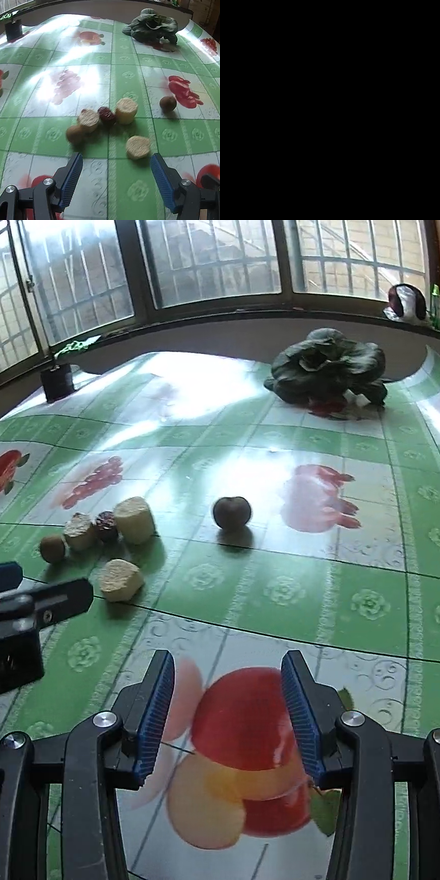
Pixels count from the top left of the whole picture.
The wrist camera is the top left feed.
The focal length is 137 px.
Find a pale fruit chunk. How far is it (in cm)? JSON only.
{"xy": [138, 148], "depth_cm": 14.9}
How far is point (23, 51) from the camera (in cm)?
24.6
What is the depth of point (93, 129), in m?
0.163
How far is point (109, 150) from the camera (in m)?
0.159
